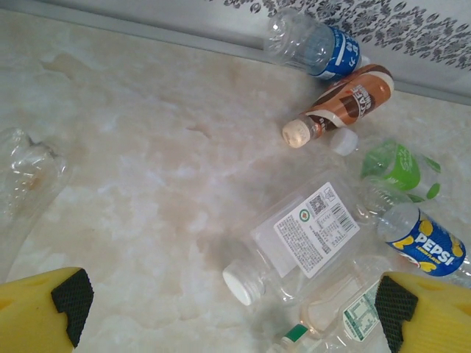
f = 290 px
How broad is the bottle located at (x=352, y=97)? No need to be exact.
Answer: I'd say 5 cm.
